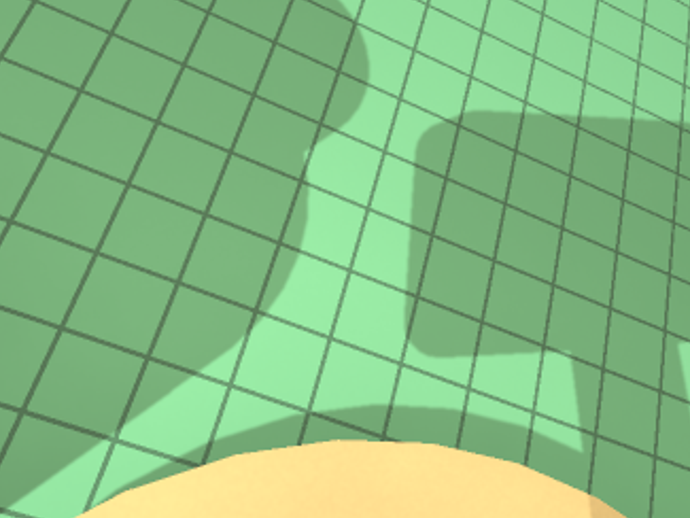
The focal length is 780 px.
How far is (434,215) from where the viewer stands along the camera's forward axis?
13.6 centimetres

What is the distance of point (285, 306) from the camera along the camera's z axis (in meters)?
0.121

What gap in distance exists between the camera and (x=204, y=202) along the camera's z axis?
12.4 centimetres

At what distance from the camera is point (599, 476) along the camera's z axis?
12.7cm

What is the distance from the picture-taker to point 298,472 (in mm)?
92

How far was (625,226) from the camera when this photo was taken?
149mm

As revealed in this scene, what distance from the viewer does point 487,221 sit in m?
0.139
